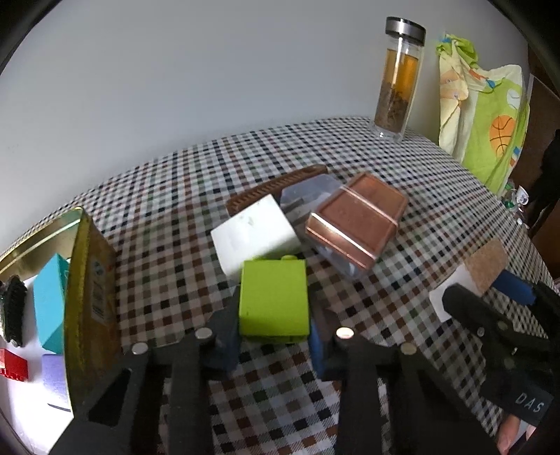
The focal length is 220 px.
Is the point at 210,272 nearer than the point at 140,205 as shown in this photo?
Yes

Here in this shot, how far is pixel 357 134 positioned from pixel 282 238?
0.846ft

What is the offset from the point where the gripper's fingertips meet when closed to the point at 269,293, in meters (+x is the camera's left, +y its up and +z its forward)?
(0.002, 0.009, -0.036)

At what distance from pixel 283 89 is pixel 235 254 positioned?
0.841 ft

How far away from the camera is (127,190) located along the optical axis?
19.5 cm

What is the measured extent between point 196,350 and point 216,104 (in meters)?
0.270

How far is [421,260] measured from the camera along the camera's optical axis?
13.9 cm

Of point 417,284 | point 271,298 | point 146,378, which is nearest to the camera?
point 146,378

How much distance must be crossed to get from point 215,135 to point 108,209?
16.7cm

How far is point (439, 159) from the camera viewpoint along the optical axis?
0.258m

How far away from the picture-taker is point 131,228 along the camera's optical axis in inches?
6.26

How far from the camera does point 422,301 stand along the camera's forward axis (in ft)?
0.384

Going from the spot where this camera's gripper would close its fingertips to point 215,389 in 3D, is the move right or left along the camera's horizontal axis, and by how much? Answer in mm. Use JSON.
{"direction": "left", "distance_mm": 30}

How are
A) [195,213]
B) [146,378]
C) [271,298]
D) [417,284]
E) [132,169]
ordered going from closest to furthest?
[146,378] → [271,298] → [417,284] → [195,213] → [132,169]

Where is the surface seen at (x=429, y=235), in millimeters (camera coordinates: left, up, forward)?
(-140, 2, 155)

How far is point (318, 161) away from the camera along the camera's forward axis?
22.0cm

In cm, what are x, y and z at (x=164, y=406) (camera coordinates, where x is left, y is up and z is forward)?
(6.0, -9.3, 7.8)

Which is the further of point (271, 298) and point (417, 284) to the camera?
point (417, 284)

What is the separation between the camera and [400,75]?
0.199 metres

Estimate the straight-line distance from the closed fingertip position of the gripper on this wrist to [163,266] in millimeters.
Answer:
79

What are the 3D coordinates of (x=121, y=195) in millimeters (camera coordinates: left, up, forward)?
(169, 47, 190)

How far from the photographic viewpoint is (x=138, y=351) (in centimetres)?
6.0

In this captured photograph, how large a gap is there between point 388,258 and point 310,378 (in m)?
0.100

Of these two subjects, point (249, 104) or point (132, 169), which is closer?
point (132, 169)

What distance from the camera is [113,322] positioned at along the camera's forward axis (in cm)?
10.1

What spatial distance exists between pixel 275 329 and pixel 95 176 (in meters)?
0.297

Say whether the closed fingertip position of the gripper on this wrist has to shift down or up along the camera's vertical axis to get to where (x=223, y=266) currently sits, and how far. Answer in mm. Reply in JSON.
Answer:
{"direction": "up", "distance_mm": 19}
